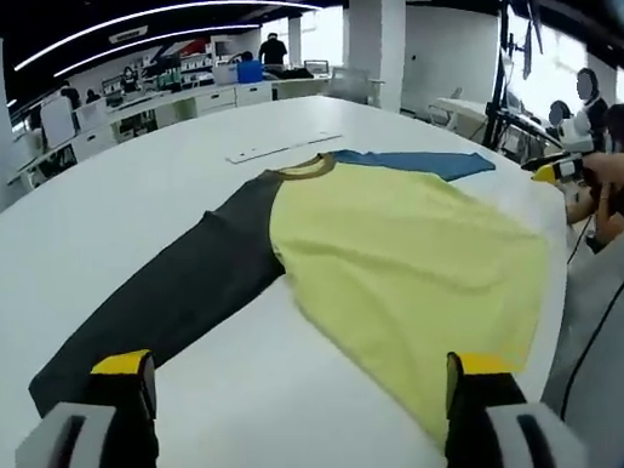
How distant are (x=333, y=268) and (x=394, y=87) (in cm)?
465.8

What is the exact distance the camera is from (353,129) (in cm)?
66.2

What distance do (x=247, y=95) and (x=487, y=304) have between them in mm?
2516

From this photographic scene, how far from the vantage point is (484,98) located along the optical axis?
331.8cm

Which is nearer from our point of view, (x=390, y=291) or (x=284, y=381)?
(x=284, y=381)

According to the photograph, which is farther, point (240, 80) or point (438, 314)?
point (240, 80)

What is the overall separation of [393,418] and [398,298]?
0.109 metres

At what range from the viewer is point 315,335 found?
195 mm

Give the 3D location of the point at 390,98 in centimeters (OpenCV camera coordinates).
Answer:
(140.3, -237.9, 390.7)

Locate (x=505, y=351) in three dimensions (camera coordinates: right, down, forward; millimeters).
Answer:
(184, 105, 169)

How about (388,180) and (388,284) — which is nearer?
(388,284)

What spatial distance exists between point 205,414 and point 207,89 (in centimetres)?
284.1

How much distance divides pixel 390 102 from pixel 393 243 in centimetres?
455.6

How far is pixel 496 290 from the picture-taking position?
8.86 inches

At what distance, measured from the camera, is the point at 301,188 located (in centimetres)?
37.2

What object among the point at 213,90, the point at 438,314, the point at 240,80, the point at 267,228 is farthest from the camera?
the point at 240,80

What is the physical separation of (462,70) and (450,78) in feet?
1.010

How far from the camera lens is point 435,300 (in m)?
0.218

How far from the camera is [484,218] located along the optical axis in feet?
1.074

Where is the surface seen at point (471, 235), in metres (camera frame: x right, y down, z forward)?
(0.214, 0.000, 0.294)

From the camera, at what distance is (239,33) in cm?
509.4

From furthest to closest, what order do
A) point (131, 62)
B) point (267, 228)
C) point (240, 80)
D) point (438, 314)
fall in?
point (131, 62) → point (240, 80) → point (267, 228) → point (438, 314)

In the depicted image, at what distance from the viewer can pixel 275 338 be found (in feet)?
0.628
